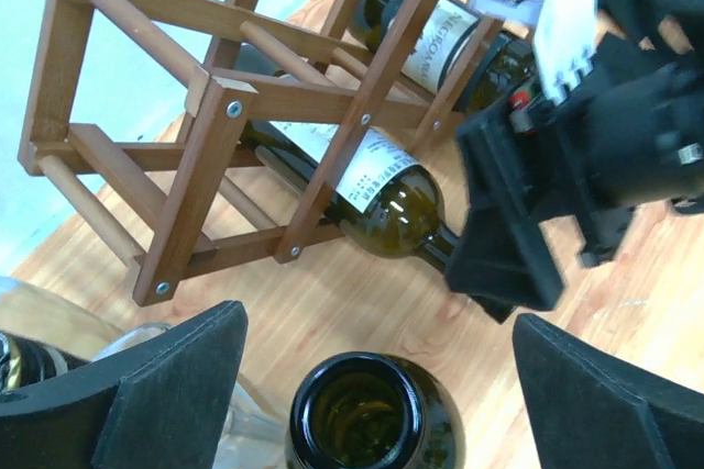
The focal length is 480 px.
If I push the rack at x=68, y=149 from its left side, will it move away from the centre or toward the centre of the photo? Toward the centre
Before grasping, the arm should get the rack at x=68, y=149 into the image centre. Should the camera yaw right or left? Left
